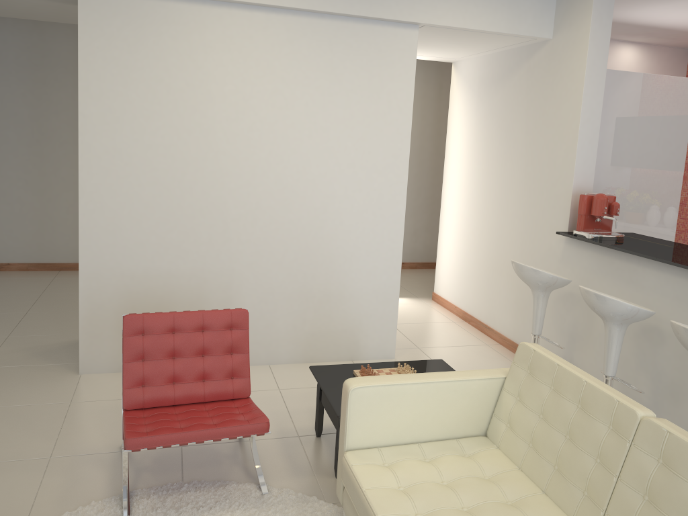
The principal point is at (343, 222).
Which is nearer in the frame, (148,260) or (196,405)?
(196,405)

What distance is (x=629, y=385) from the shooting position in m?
3.67

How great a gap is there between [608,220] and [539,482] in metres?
2.63

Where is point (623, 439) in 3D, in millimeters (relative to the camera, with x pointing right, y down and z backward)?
(1014, 785, -2160)

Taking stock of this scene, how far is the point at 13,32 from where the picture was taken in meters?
6.94

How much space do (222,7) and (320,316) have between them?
2.48m

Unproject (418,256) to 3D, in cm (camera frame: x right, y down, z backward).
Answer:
(110, 50, -881)

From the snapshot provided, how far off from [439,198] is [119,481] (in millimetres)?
6441

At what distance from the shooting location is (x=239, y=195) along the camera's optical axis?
14.8 feet

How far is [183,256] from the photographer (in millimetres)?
4477

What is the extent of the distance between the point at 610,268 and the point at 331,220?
2.10 metres

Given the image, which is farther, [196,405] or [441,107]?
[441,107]

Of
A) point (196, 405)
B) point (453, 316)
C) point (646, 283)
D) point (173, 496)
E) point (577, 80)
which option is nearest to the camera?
point (173, 496)

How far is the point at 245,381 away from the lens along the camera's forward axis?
3429mm

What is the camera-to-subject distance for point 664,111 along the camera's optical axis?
502 centimetres

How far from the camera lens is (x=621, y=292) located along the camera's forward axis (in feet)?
13.6

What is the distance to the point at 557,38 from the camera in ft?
16.0

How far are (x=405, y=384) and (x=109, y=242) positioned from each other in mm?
2609

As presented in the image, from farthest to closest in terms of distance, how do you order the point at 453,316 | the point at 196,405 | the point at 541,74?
the point at 453,316 > the point at 541,74 > the point at 196,405

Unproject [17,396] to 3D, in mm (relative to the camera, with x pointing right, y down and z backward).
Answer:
(-2185, 1165, -3984)

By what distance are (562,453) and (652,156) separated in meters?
3.50

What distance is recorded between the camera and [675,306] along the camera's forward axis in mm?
3704

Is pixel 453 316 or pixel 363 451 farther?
pixel 453 316
